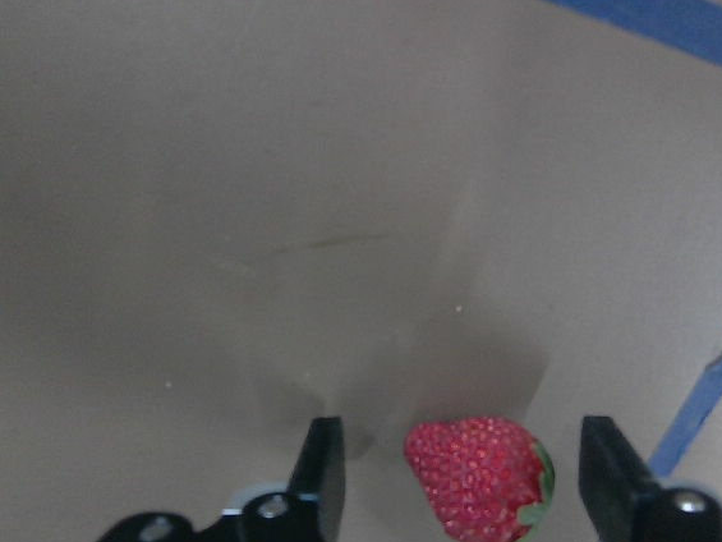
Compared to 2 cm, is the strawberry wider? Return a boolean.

True

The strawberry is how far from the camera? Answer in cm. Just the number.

13.9

